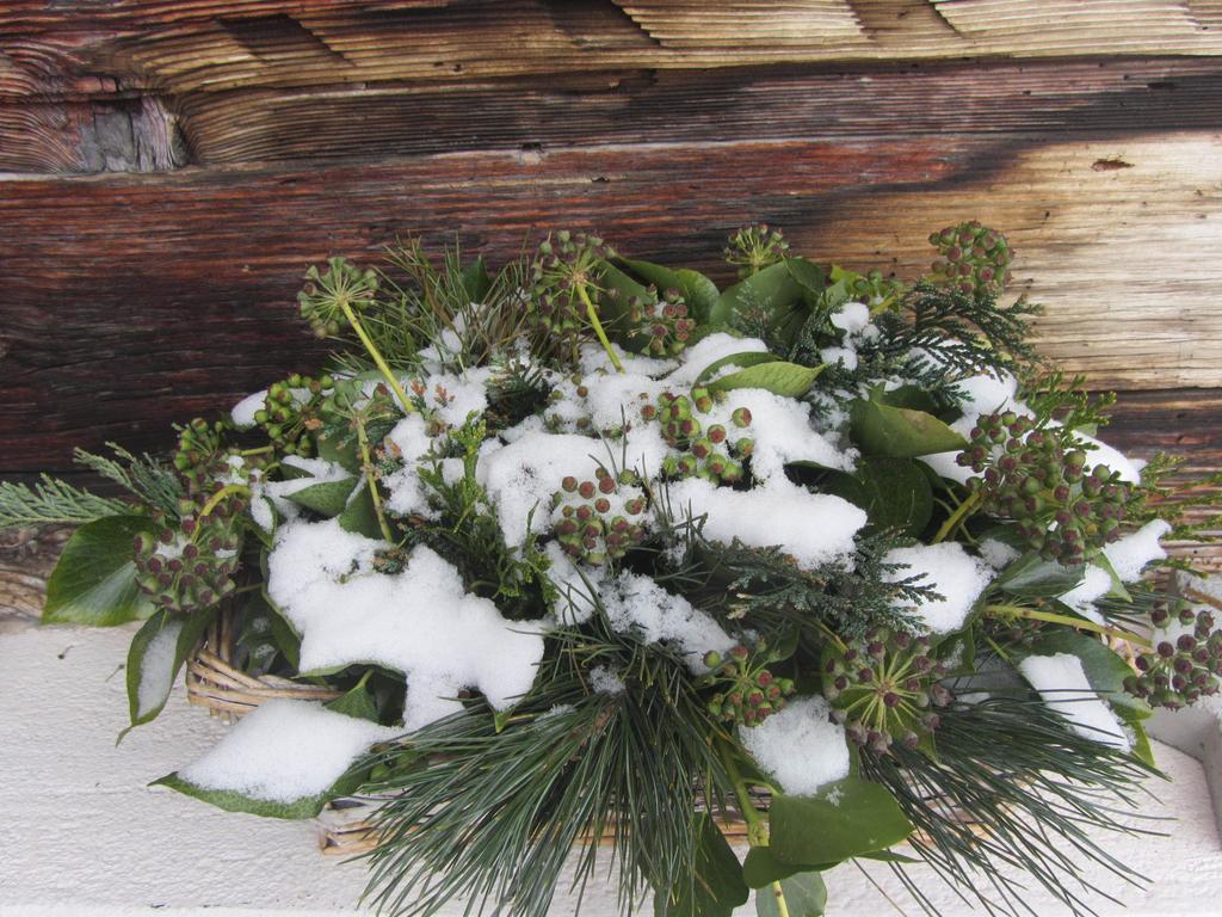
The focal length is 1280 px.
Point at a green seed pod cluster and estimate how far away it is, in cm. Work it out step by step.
Location: (1049, 487)
Edges: (970, 434), (1119, 536)
Span in the image = √((1119 − 970)² + (536 − 434)²) = 181 px
Real span ≈ 7.3 cm
Depth = focal length × real span ÷ span in the image = 1280 × 7.3 ÷ 181 = 51.6 cm
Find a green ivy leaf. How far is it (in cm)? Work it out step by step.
Location: (252, 804)
Edges: (149, 783), (350, 792)
Span in the image = √((350 − 149)² + (792 − 783)²) = 201 px
Real span ≈ 8.6 cm
Depth = focal length × real span ÷ span in the image = 1280 × 8.6 ÷ 201 = 54.8 cm
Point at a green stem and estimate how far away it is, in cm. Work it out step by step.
Location: (1068, 622)
Edges: (986, 605), (1152, 645)
Span in the image = √((1152 − 986)² + (645 − 605)²) = 171 px
Real span ≈ 7.1 cm
Depth = focal length × real span ÷ span in the image = 1280 × 7.1 ÷ 171 = 53.1 cm
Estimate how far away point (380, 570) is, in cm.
58.4
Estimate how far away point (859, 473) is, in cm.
58.0
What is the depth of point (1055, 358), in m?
0.72
